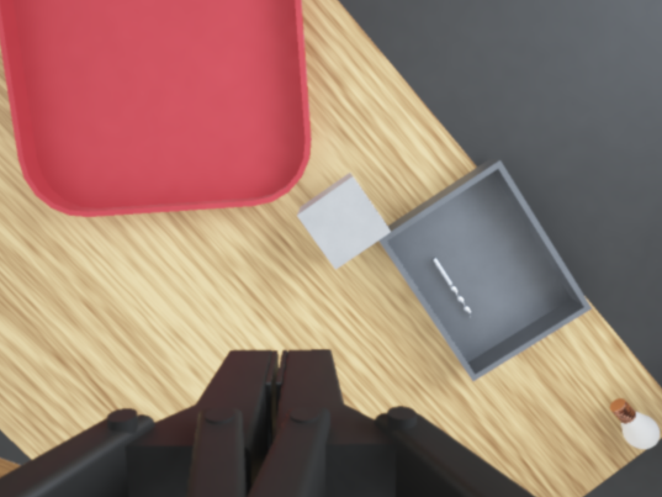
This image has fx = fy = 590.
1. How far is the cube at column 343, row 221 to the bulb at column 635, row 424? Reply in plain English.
Somewhere around 27.8 centimetres.
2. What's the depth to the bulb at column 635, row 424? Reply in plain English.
About 45.8 centimetres.
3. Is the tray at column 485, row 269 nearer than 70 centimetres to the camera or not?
Yes
